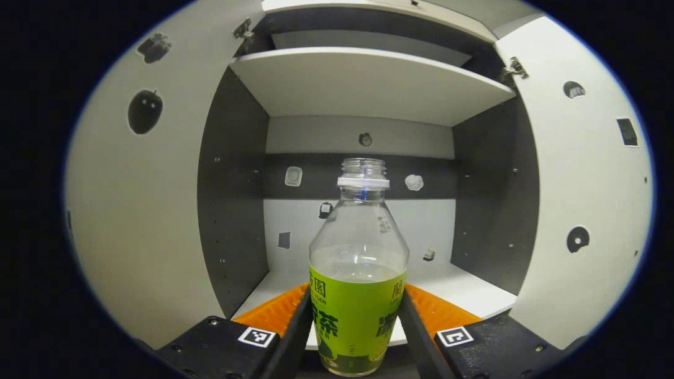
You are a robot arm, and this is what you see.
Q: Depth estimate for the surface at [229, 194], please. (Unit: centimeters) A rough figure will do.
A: 28
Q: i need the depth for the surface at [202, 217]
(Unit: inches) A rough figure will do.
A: 8
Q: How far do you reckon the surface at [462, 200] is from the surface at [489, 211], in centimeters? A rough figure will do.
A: 11
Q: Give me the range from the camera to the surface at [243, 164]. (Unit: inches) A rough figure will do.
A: 13
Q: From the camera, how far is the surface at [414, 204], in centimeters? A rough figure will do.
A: 45
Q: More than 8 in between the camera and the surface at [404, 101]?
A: yes
